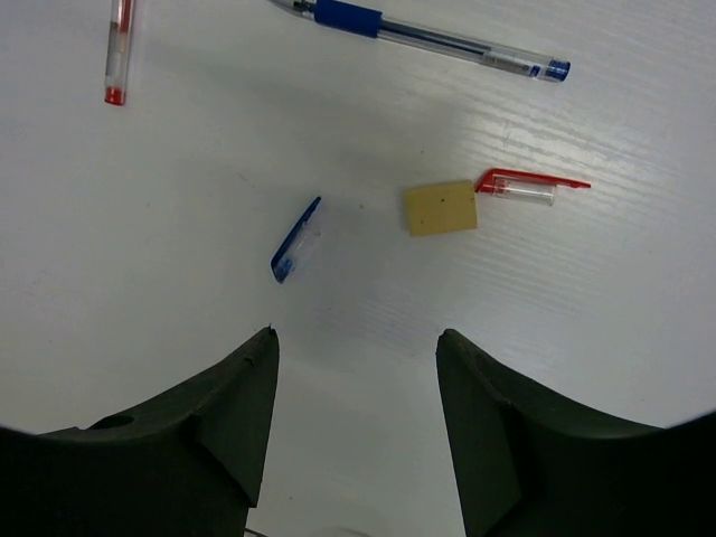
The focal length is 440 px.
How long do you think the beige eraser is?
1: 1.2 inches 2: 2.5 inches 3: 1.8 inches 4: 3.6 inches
1

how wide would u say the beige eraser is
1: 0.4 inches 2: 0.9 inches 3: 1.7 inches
2

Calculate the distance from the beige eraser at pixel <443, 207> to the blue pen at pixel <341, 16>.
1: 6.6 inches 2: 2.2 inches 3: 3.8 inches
3

